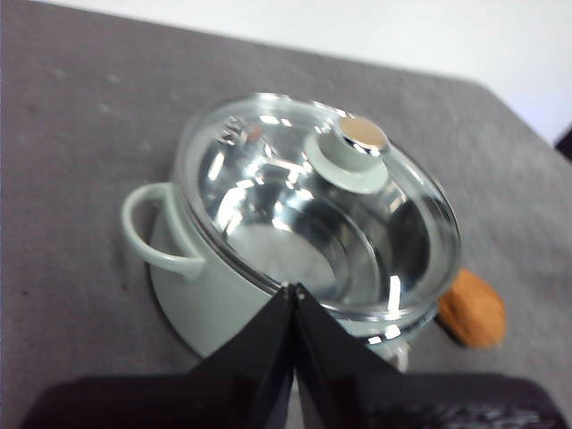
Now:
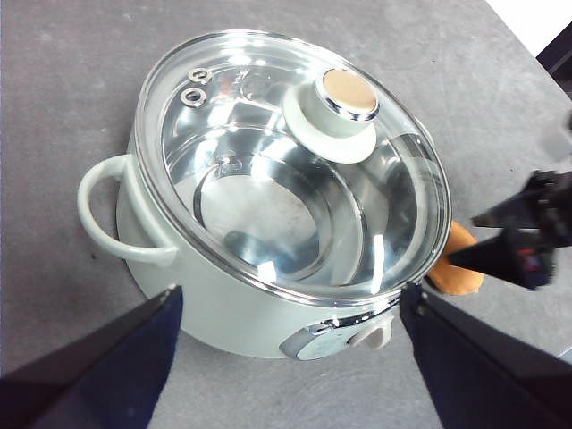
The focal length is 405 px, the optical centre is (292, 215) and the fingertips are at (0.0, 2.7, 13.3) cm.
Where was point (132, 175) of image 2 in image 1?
[170, 199]
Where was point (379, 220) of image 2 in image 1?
[392, 256]
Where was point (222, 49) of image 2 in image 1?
[253, 110]
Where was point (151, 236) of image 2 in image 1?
[182, 250]
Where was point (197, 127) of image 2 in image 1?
[229, 173]
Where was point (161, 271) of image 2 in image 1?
[187, 286]
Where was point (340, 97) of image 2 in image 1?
[355, 136]
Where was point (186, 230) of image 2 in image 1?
[216, 243]
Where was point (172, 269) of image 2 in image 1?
[197, 285]
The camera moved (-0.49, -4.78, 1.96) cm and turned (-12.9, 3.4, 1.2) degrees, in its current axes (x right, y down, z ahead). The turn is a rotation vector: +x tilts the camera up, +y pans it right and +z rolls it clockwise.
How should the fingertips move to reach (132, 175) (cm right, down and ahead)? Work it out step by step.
Same point in image 1: (170, 199)
Lens distortion: small
Without the rotation = (170, 199) rotated by (12.9, -3.4, -1.2) degrees = (137, 107)
Shift in y = 107 - 175 = -68 px
Pixels from centre = 107 - 215 = -108 px
Depth = (focal length × move down - pixels from centre × move ahead) / shift = (405 × (-4.78) - (-108) × 1.96) / (-68) = (-1935.9 - (-211.68)) / (-68) = -1724.22 / (-68) = 25.4 cm
Right of the camera = (x - centre x) × depth / focal length = (132 - 292) × 25.4 / 405 = -10.0 cm
Down from the camera = (y - centre y) × depth / focal length = (175 - 215) × 25.4 / 405 = -2.5 cm
From the fingertips = (right, down, depth) - fingertips = (-10.0, -2.5, 25.4) - (0.0, 2.7, 13.3) = (-10.0, -5.2, 12.1) cm
Is that point where the fingertips would close? no
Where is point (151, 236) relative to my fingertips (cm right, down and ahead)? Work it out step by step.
Same point in image 1: (182, 250)
Lens distortion: small
Without the rotation = (182, 250) rotated by (12.9, -3.4, -1.2) degrees = (155, 161)
Shift in y = 161 - 236 = -75 px
Pixels from centre = 161 - 215 = -54 px
Depth = (focal length × move down - pixels from centre × move ahead) / shift = (405 × (-4.78) - (-54) × 1.96) / (-75) = (-1935.9 - (-105.84)) / (-75) = -1830.06 / (-75) = 24.4 cm
Right of the camera = (x - centre x) × depth / focal length = (151 - 292) × 24.4 / 405 = -8.5 cm
Down from the camera = (y - centre y) × depth / focal length = (236 - 215) × 24.4 / 405 = 1.3 cm
From the fingertips = (right, down, depth) - fingertips = (-8.5, 1.3, 24.4) - (0.0, 2.7, 13.3) = (-8.5, -1.4, 11.1) cm
Is that point where the fingertips would close? no
